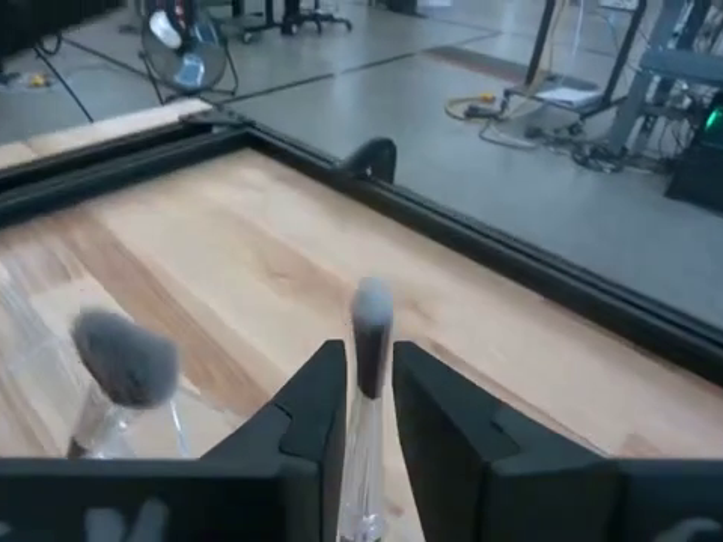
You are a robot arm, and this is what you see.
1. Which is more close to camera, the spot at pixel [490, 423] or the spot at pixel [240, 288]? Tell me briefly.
the spot at pixel [490, 423]
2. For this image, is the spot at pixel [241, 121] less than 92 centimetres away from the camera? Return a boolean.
true
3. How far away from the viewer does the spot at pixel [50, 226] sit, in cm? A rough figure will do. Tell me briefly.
About 38 centimetres from the camera.
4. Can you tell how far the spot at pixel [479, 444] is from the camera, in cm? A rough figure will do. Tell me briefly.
Approximately 6 centimetres.
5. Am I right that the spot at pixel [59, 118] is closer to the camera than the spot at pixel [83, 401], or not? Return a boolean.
false
